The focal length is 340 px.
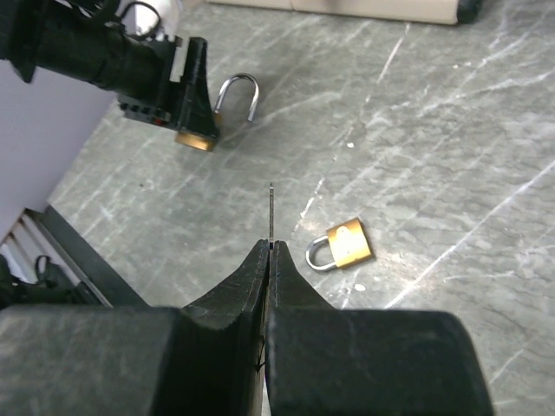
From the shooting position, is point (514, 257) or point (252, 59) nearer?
point (514, 257)

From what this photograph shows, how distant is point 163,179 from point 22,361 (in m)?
0.465

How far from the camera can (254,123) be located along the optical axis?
1.397 feet

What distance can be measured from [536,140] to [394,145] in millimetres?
109

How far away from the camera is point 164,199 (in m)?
0.452

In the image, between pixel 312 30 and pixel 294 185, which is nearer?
pixel 294 185

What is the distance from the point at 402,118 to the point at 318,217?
0.125m

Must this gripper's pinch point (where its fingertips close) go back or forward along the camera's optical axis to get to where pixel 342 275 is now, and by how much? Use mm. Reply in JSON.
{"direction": "forward", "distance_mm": 145}

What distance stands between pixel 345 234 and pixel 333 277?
1.55 inches

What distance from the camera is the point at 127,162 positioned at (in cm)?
53.4

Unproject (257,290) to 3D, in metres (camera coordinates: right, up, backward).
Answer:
(-0.007, -0.022, -0.090)

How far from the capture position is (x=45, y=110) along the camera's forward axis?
0.601 m

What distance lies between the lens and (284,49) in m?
0.456

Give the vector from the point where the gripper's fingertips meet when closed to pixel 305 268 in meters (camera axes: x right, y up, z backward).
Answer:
(0.025, -0.038, -0.164)

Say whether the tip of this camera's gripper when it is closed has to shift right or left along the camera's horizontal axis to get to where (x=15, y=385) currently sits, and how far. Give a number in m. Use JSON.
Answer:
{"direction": "left", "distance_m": 0.018}

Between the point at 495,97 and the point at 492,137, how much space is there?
40mm

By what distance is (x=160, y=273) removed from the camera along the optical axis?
1.318 ft

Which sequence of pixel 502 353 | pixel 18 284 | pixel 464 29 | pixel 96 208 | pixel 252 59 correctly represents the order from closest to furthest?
pixel 502 353
pixel 464 29
pixel 18 284
pixel 252 59
pixel 96 208

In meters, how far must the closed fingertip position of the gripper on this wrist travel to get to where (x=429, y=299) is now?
0.163

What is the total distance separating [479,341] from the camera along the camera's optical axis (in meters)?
0.229

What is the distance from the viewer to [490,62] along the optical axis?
1.003ft

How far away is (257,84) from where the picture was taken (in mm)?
450

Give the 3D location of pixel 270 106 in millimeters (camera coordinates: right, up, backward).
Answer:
(-16, 124, -424)

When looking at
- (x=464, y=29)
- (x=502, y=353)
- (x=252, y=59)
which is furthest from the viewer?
(x=252, y=59)

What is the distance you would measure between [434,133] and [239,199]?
21.1 cm

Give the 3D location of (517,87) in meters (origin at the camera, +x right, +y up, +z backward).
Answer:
(0.198, 0.101, -0.285)
